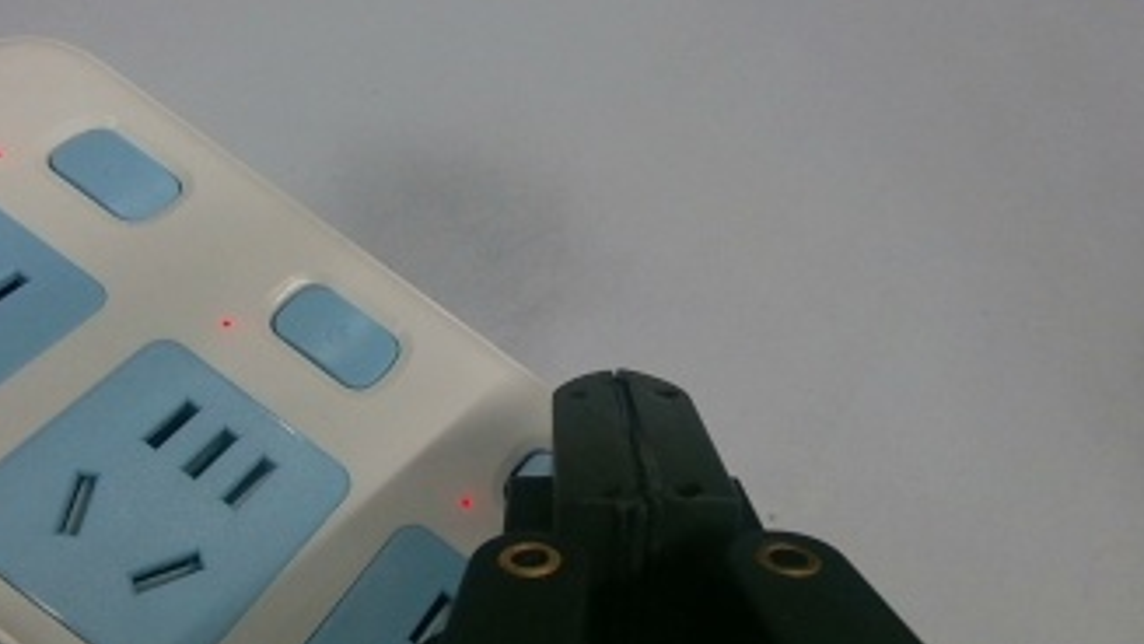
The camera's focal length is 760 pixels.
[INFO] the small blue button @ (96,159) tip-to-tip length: 2cm
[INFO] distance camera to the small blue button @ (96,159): 12cm
